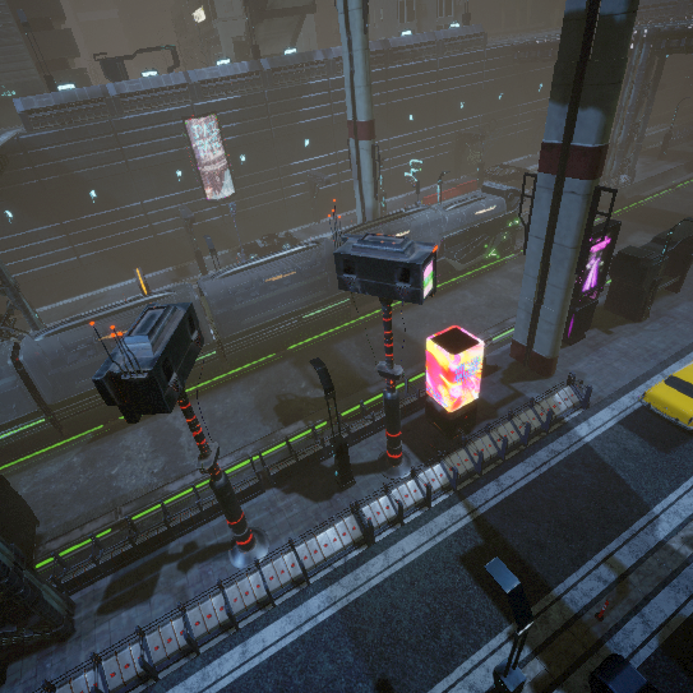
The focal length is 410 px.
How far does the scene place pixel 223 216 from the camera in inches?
1381

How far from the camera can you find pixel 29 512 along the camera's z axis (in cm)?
1574

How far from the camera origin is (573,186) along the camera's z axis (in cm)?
1479

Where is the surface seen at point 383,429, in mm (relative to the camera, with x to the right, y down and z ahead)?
(1564, 3577, 18267)

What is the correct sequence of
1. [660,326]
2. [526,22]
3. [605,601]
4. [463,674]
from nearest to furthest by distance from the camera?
1. [463,674]
2. [605,601]
3. [660,326]
4. [526,22]

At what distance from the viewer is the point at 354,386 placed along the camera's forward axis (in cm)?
2223

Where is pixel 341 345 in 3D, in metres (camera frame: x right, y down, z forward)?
(-0.38, -0.15, 25.22)

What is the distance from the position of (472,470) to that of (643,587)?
5539 millimetres

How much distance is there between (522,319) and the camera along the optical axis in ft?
63.8

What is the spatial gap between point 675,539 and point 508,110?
1814 inches

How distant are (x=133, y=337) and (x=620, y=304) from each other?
945 inches

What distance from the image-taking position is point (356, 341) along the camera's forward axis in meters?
25.4

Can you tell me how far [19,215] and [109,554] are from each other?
26.5 meters

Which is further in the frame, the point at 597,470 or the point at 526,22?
the point at 526,22

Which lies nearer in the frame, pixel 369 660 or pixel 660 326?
pixel 369 660

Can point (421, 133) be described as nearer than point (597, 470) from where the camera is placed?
No

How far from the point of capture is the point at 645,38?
32534 mm

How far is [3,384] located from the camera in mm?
18253

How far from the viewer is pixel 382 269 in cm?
1097

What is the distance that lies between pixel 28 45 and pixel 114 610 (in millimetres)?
44869

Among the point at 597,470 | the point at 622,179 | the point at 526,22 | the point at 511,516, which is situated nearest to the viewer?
the point at 511,516

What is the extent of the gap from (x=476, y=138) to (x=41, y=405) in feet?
141

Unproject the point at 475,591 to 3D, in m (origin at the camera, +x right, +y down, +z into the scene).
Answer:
(3.83, 7.33, 13.02)
